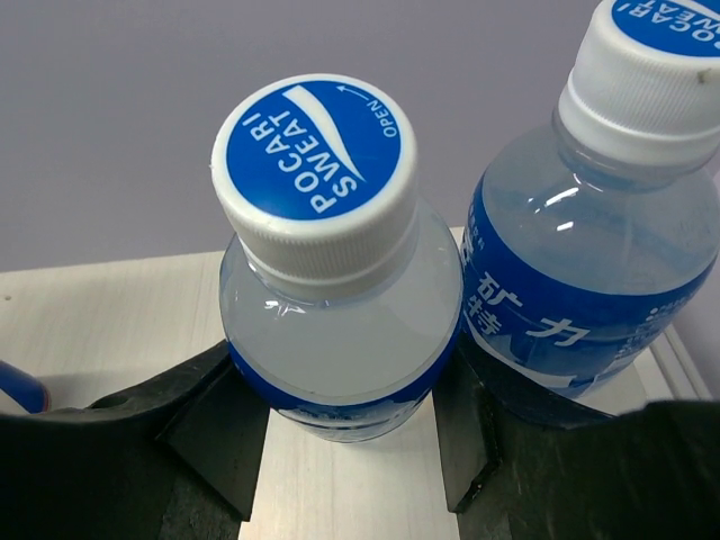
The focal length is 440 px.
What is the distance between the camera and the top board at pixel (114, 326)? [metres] About 0.288 m.
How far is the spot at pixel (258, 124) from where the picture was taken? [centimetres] About 6.9 cm.
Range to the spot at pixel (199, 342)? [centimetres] About 27.7 cm.
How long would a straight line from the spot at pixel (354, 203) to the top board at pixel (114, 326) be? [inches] About 11.2 in.
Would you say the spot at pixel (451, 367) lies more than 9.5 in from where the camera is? No.
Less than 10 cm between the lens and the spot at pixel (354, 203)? Yes.
